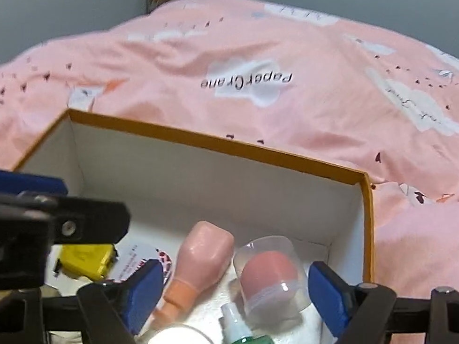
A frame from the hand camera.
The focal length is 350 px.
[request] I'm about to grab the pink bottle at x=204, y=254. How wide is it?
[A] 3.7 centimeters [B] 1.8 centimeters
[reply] A
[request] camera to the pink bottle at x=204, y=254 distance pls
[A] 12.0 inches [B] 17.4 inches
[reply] A
